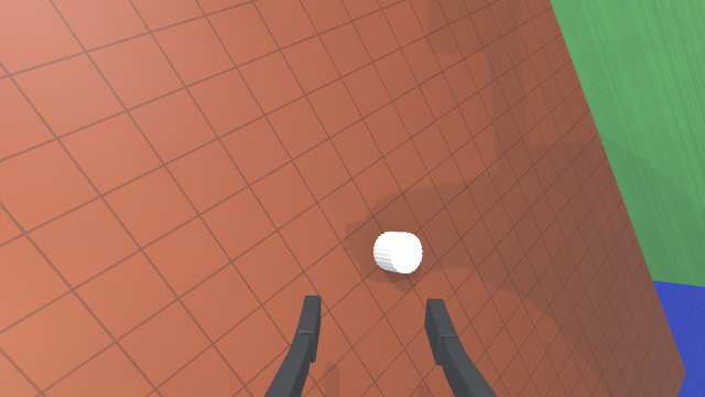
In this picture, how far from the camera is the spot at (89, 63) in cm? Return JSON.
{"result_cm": 15.5}
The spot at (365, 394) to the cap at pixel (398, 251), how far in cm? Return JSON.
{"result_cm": 9.4}
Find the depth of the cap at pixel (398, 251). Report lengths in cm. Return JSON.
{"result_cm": 21.2}
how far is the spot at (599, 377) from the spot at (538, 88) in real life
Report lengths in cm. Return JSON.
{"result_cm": 30.9}
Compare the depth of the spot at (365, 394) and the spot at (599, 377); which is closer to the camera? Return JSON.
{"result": "spot at (365, 394)"}
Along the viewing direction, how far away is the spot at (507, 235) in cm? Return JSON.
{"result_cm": 29.5}
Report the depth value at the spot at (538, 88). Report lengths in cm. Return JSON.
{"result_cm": 33.3}
